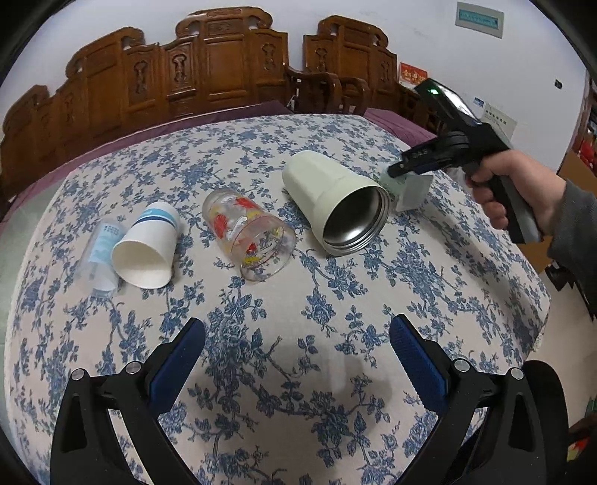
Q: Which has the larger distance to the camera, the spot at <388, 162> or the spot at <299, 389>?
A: The spot at <388, 162> is the farther one.
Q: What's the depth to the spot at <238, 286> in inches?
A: It's 9 inches away.
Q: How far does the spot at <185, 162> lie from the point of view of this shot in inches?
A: It's roughly 15 inches from the lens.
